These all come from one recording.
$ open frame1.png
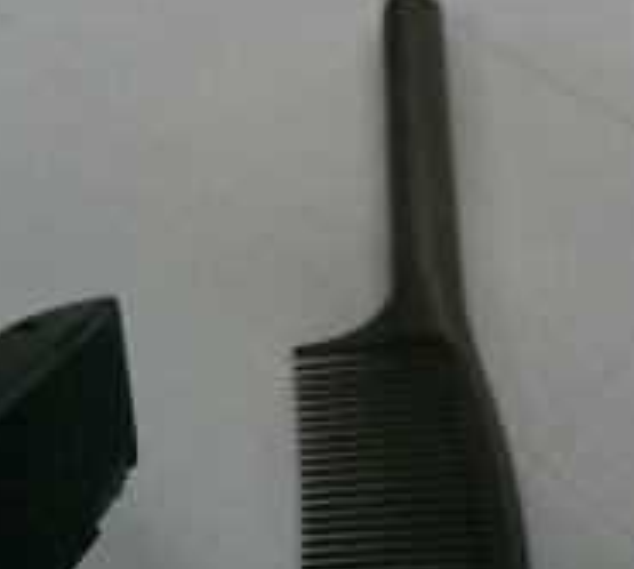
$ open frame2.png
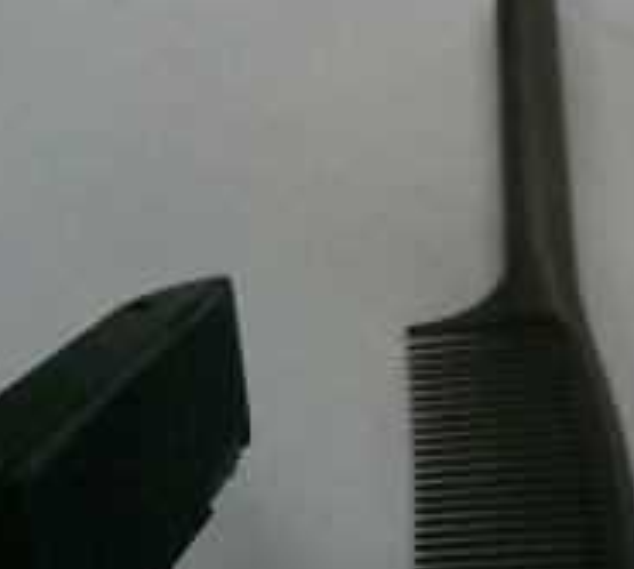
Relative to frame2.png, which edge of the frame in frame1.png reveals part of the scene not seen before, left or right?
right
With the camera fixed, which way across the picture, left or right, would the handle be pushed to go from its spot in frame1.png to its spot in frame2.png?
right
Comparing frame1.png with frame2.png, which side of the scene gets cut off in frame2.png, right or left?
right
